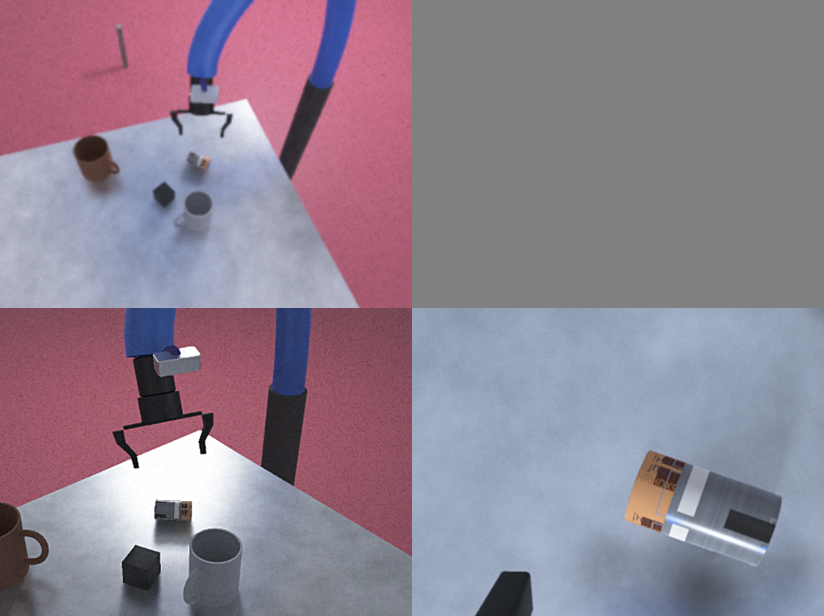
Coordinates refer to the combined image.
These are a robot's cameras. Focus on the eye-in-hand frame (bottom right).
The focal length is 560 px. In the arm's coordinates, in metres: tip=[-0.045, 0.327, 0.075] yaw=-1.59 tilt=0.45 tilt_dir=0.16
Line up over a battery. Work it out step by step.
Battery: pixel (703, 508)
Spot straight below the gripper: (696, 564)
Offset right in the picture ≈ 0.002 m
Offset up in the picture ≈ 0.026 m
Picture right, in the arm's axes = (cos(yaw), sin(yaw)) = (cos(-1.59), sin(-1.59)) = (-0.019, -1.000)
Picture up, in the arm's axes = (-sin(yaw), cos(yaw)) = (1.000, -0.019)
Move = offset right × picture right + offset up × picture up = 0.002 × (-0.019, -1.000) + 0.026 × (1.000, -0.019) = (0.026, -0.002) m
New position = tip + move = (-0.045, 0.327) + (0.026, -0.002) = (-0.019, 0.325) m
Length of the move = √(0.026² + (-0.002)²) = 0.026 m
Lined up before moving (within 0.02 m)? 0.026 ≥ 0.02, so no
